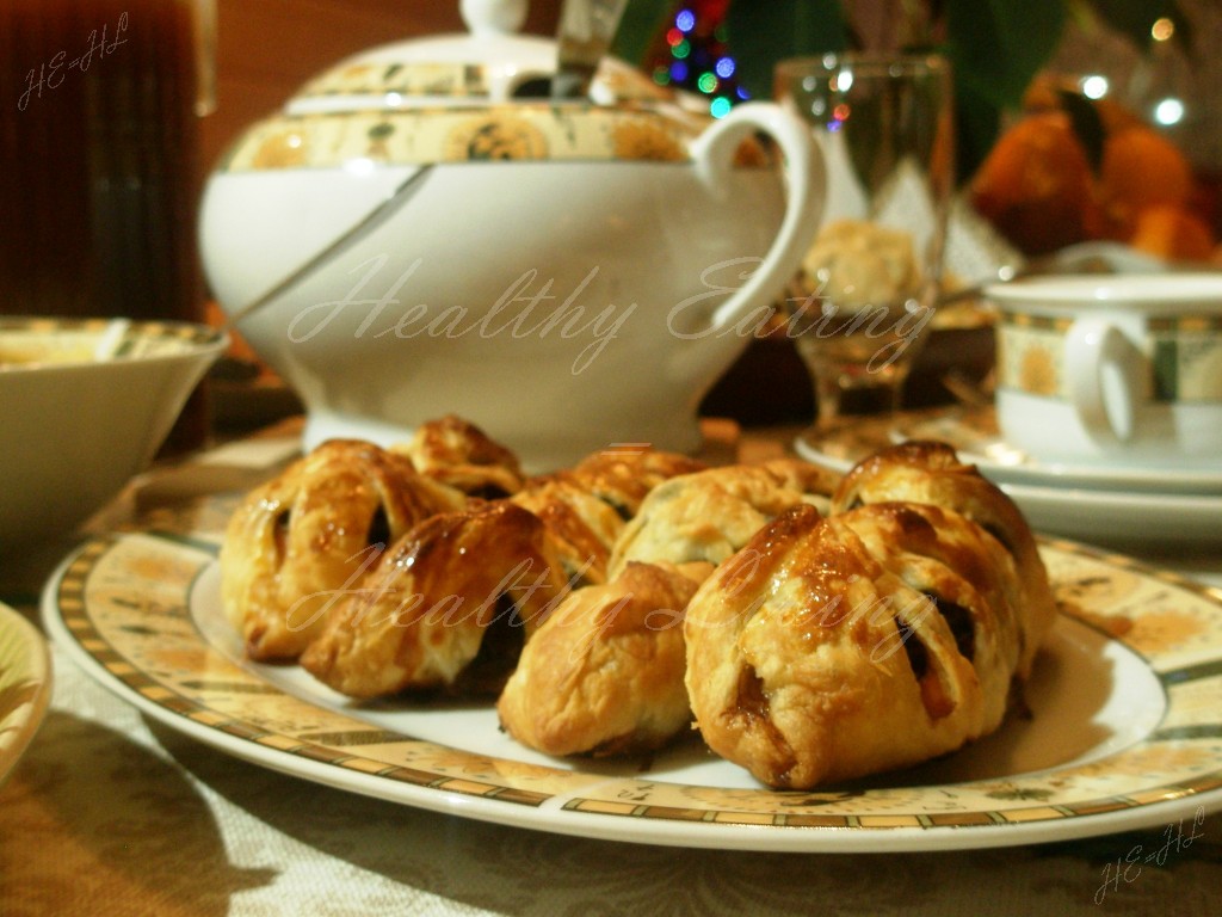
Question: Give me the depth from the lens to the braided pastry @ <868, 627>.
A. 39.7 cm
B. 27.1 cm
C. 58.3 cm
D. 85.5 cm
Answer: A. 39.7 cm

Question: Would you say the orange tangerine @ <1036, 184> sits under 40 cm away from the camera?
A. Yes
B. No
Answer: B. No

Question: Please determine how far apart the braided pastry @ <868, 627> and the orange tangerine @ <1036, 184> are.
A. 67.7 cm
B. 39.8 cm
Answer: A. 67.7 cm

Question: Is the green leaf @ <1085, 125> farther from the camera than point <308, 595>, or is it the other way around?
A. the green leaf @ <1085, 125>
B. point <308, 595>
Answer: A. the green leaf @ <1085, 125>

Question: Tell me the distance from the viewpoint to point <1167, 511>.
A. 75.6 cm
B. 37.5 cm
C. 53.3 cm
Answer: C. 53.3 cm

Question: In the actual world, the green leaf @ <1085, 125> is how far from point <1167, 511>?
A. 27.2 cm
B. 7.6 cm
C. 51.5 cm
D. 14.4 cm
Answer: C. 51.5 cm

